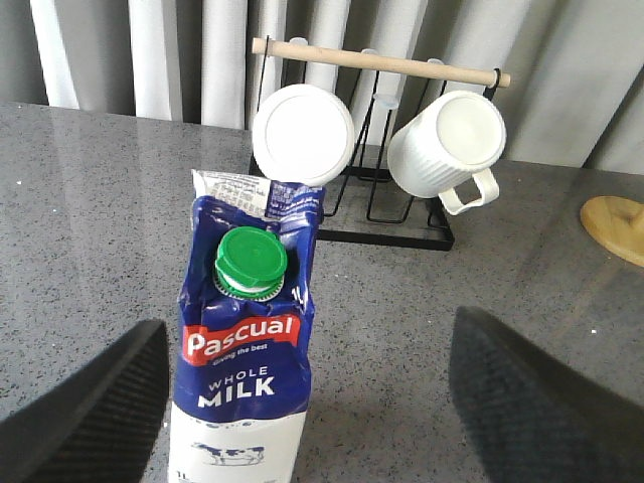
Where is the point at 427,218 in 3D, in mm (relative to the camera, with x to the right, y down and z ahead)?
(120, 0, 567)

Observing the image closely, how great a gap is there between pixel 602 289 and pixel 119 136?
0.58 metres

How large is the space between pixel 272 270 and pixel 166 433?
7.76 inches

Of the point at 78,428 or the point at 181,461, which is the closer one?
the point at 78,428

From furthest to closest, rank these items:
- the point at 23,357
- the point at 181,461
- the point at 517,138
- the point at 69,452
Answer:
1. the point at 517,138
2. the point at 23,357
3. the point at 181,461
4. the point at 69,452

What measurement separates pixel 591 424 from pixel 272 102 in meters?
0.37

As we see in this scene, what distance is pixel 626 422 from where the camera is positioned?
0.220 feet

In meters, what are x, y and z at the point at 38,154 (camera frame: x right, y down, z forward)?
(-0.312, -0.071, 0.547)

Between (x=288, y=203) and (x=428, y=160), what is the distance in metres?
0.23

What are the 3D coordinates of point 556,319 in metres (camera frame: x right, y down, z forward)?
(0.228, 0.098, 0.484)

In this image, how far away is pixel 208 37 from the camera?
581 mm

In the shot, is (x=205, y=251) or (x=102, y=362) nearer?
(x=102, y=362)

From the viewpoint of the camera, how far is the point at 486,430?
0.300 feet

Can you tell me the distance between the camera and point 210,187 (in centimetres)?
22.9

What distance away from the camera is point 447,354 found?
42.8cm

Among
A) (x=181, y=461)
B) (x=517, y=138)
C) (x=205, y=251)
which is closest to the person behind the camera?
(x=205, y=251)

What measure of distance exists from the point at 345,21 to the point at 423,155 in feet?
0.75

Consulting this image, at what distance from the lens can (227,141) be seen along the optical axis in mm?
632

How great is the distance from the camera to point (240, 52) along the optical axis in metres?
0.59

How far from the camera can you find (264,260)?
212mm

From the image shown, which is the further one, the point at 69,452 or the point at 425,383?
the point at 425,383

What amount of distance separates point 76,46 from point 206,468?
50.3cm

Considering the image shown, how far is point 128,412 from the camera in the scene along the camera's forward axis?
86 millimetres
